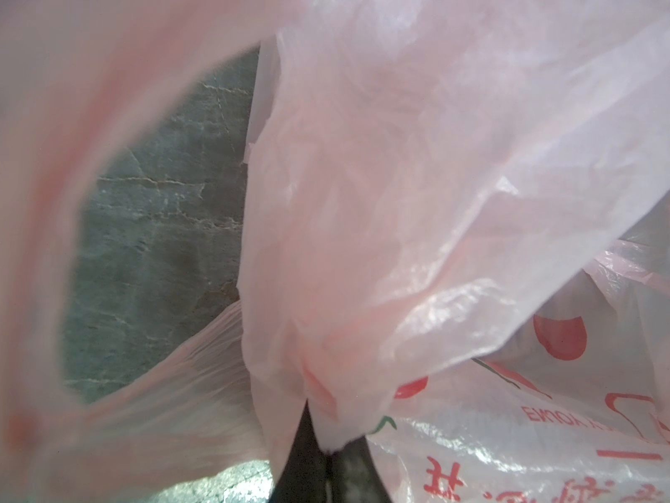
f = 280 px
From where the picture was taken, the spot at pixel <68, 438> is about 3.8 inches away.
Of the spot at pixel <58, 283> and the spot at pixel <254, 441>, the one sitting further away is the spot at pixel <254, 441>.
The distance from the camera to the spot at pixel <131, 82> is 4.3 inches.
The spot at pixel <60, 218> lies at roughly 3.9 inches from the camera.
The camera sees the spot at pixel <60, 307> at a depth of 3.8 inches.
